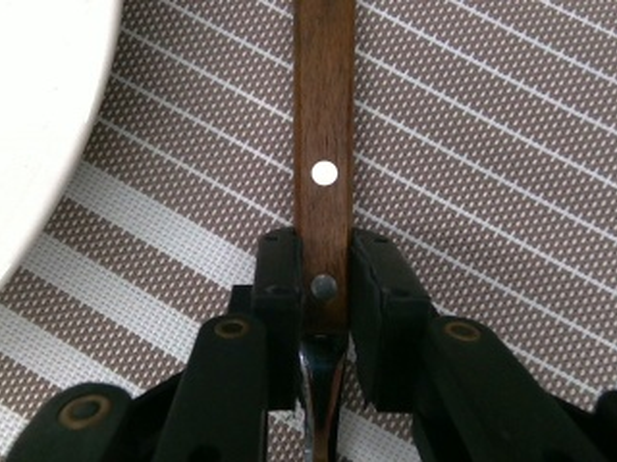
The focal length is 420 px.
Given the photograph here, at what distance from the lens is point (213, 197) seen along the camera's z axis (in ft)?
0.370

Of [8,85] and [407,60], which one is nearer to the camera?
[8,85]

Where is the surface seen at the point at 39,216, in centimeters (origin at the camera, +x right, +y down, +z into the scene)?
(-5.1, -0.3, 7.6)

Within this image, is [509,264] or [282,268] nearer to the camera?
[282,268]

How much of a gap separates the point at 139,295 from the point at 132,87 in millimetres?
58

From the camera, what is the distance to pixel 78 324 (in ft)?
0.357

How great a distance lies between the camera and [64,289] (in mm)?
109

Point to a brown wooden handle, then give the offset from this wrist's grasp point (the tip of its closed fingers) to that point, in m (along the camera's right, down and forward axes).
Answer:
(322, 124), offset (0.002, -0.029, -0.025)

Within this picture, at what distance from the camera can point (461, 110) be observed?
0.117 meters

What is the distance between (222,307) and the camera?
11.1cm

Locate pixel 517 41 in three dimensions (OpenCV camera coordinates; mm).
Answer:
(58, -53, 119)

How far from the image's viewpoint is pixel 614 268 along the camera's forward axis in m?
0.116

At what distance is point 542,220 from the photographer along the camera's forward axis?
0.116m

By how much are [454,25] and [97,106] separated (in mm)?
96

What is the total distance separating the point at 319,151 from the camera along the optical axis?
0.288 ft

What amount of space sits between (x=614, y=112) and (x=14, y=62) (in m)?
0.149

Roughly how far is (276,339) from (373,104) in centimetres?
7.4
